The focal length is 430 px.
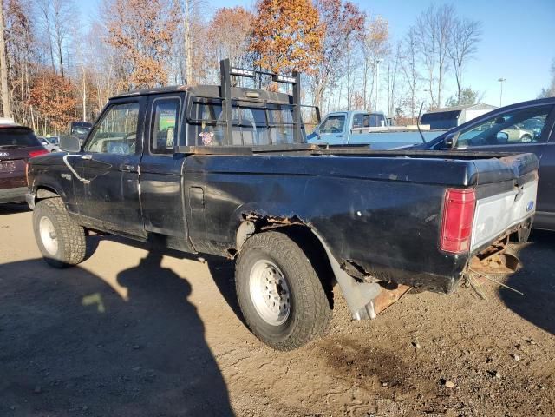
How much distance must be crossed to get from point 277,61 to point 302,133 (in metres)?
24.8

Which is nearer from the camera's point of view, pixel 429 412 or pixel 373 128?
pixel 429 412

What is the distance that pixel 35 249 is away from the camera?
20.6 ft

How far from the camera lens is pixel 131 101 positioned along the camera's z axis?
4320mm

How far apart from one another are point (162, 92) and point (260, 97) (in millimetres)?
1075

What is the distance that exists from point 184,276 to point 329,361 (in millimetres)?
2362

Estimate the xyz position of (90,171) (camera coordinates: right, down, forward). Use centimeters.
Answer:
(-201, -40, 459)

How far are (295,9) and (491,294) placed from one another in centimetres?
2717

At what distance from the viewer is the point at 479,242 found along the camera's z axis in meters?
2.56

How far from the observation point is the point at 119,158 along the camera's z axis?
168 inches

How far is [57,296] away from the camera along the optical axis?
443 centimetres

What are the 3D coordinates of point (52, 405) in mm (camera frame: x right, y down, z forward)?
(-1401, 1222, 2654)

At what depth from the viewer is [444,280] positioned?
2.40 metres

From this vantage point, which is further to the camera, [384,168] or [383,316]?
[383,316]

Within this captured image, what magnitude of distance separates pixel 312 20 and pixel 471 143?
25.3 meters

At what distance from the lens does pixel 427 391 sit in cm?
273

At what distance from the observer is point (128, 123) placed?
4371 millimetres

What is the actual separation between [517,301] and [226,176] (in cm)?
297

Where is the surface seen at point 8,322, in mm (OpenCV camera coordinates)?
(-2426, 1027, 3842)

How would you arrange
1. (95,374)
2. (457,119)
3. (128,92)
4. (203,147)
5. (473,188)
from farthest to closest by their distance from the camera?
(457,119)
(128,92)
(203,147)
(95,374)
(473,188)

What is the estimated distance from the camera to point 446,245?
2.33 metres

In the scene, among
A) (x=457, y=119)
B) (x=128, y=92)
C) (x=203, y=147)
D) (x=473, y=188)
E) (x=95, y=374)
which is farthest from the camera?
(x=457, y=119)

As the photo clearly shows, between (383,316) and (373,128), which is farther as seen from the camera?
(373,128)
